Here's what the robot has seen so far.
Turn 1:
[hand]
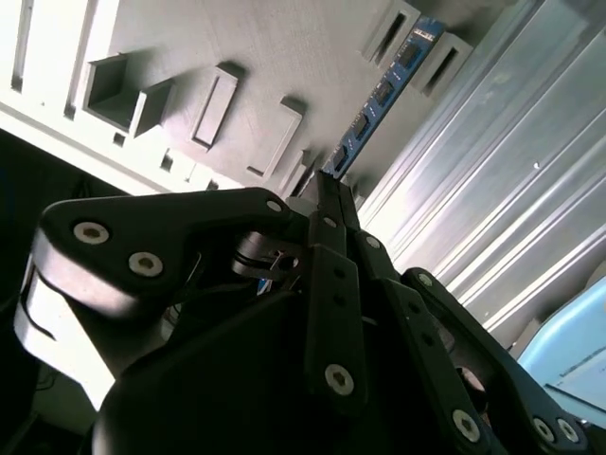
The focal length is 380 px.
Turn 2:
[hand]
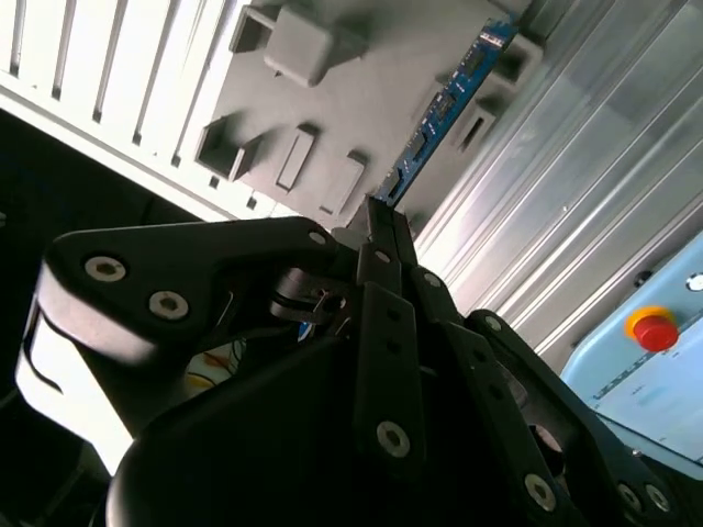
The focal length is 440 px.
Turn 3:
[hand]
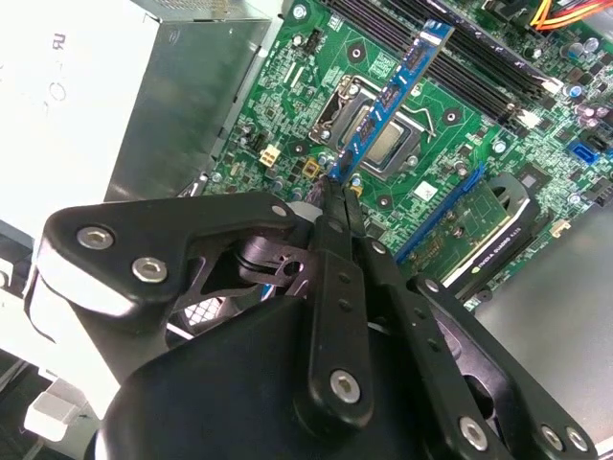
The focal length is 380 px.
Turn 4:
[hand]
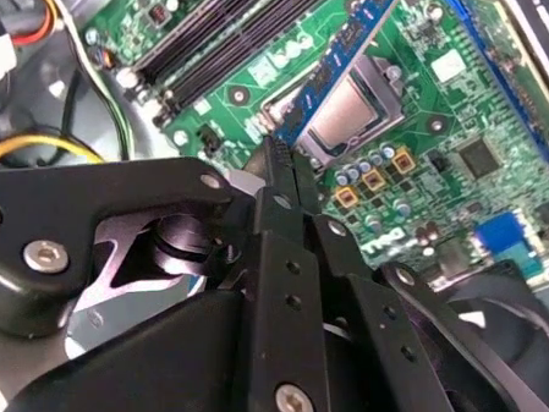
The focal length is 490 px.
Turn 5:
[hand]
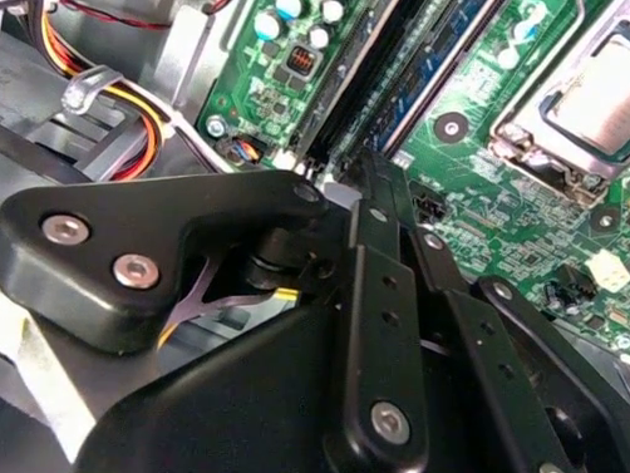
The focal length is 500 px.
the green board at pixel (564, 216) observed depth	192 millimeters
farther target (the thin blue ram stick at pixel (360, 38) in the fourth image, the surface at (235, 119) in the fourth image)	The surface at (235, 119) in the fourth image
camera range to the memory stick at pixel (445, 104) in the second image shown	161 millimeters
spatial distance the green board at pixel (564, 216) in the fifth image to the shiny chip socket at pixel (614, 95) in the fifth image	52 millimeters
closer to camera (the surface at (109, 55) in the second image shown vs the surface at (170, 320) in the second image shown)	The surface at (170, 320) in the second image shown
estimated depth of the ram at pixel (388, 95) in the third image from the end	173 millimeters
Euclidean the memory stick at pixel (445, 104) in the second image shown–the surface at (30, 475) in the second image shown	2441 millimeters
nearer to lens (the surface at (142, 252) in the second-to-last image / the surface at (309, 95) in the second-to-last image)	The surface at (142, 252) in the second-to-last image
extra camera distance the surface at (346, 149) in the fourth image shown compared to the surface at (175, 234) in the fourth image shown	152 millimeters
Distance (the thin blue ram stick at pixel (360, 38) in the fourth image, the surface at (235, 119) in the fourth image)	109 millimeters
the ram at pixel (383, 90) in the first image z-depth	158 millimeters
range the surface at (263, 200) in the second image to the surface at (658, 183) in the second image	335 millimeters
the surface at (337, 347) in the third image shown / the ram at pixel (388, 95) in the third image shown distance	134 millimeters
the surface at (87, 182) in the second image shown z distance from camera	1336 millimeters
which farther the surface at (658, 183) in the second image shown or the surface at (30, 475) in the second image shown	The surface at (30, 475) in the second image shown
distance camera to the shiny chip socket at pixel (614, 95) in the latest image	156 millimeters
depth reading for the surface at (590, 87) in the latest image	156 millimeters
